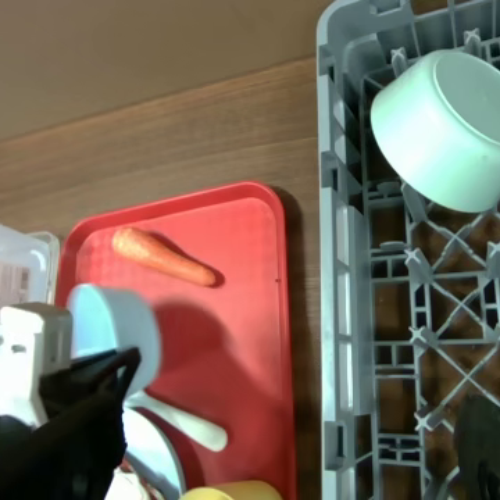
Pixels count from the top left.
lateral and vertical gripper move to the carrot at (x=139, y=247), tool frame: 16 cm to the left, 12 cm down
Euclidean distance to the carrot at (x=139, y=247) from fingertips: 41 cm
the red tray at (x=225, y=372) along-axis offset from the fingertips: 27 cm
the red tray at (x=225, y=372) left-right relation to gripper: left
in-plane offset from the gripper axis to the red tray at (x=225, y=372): 6 cm to the left, 22 cm down
